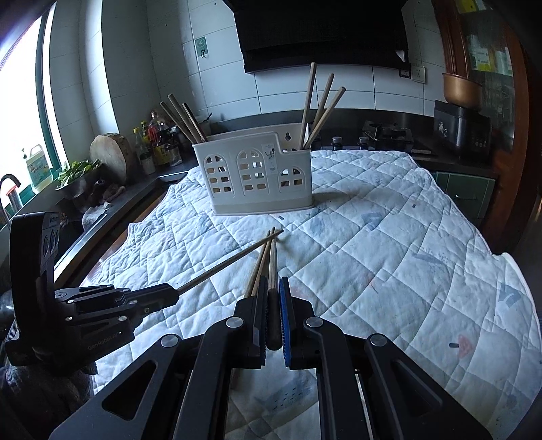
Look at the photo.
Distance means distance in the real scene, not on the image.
**Please give distance of pixel column 219, row 305 from pixel column 407, row 271.**
23.4 centimetres

**Judging by depth only, is pixel column 135, row 143 nearer to the viewer than pixel column 236, row 297?**
no

**What's the camera depth reading for pixel column 219, row 305?**
22.8 centimetres

**How far off is pixel column 233, row 110 from pixel column 236, row 297?**
115.3 centimetres

**Looking at this photo, what's the depth of pixel column 407, row 271?**
21.8 centimetres

